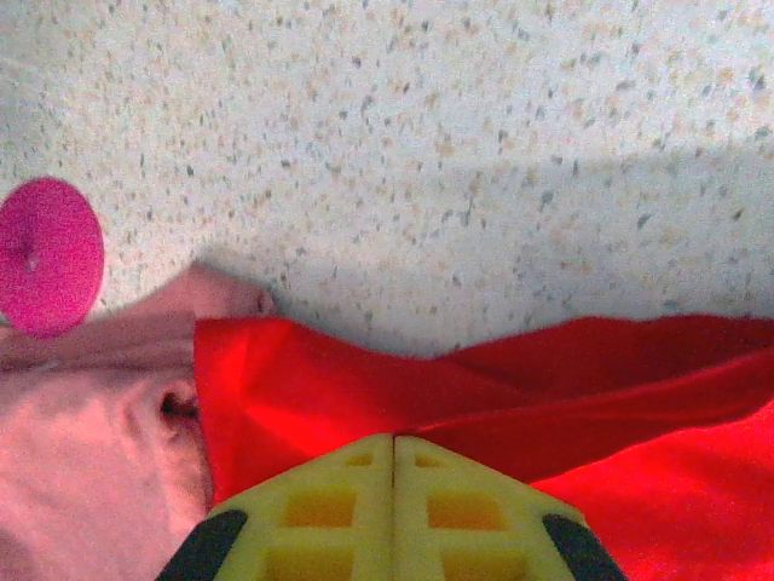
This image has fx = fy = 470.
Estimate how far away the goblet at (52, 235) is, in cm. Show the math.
Real size ≈ 7.2 cm
Edge pixels: (52, 178), (52, 334)
Apparent size = 334 - 178 = 156 px
Distance from the camera = focal length · real size / apparent size = 470 · 7.2 / 156 = 21.7 cm
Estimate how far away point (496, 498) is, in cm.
6.8
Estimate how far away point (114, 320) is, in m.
0.205
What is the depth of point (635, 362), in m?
0.128
